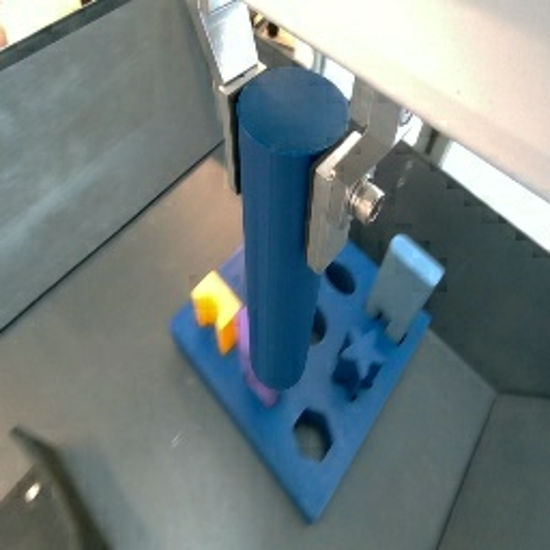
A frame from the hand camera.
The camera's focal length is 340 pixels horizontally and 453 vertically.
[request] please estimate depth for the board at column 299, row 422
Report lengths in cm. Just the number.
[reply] 40
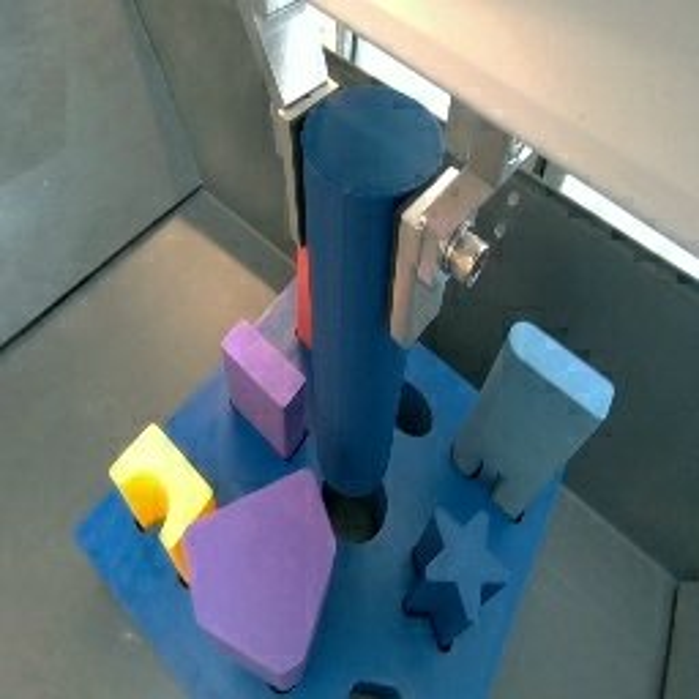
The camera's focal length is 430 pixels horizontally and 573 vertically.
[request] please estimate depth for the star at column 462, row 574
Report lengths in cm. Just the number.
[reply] 21
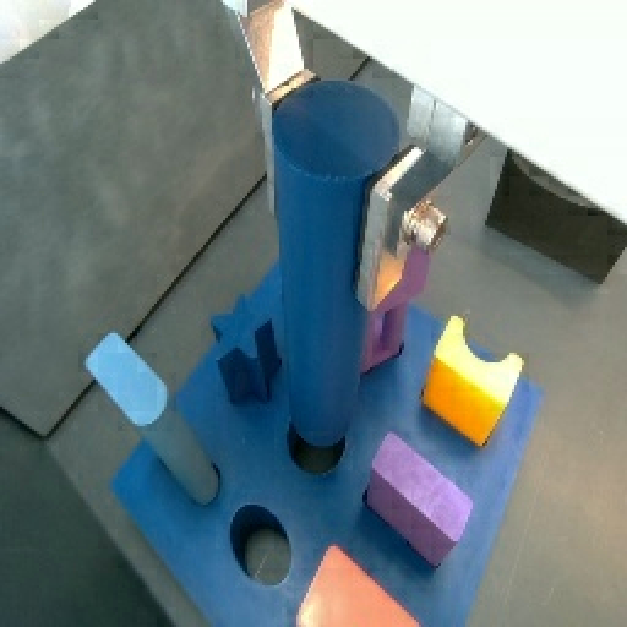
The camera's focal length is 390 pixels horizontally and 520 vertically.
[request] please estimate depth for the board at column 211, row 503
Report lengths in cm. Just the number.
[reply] 26
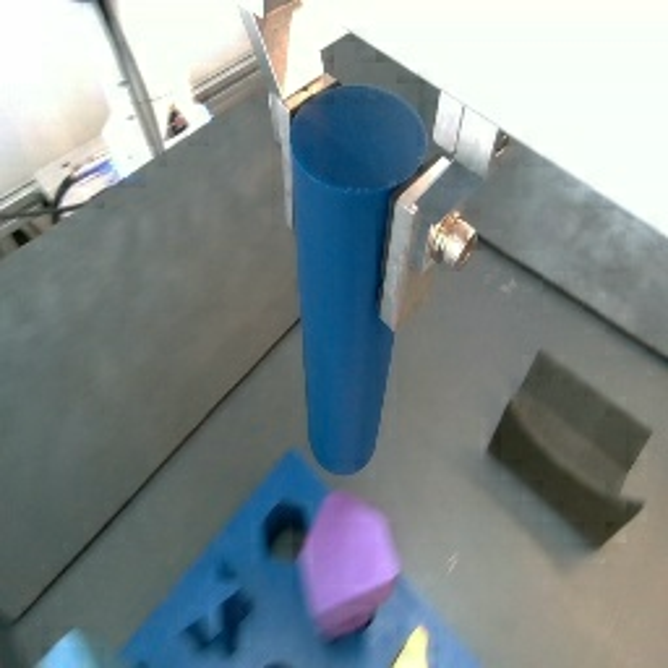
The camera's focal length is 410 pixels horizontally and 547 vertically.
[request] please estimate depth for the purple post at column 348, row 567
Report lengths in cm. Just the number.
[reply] 24
